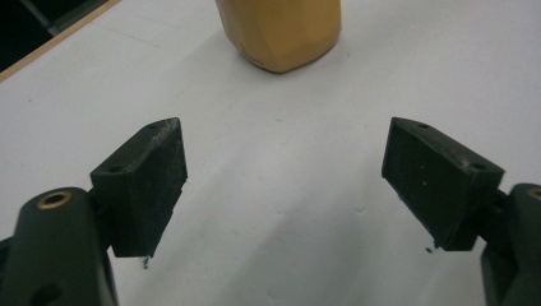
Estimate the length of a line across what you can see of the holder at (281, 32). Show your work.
Actual span ~ 7.5 cm
Edges: (227, 36), (338, 36)
Span in the image = 338 - 227 = 111 px
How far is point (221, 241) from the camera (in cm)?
13.0
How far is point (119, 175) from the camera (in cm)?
6.9
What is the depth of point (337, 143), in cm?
14.5
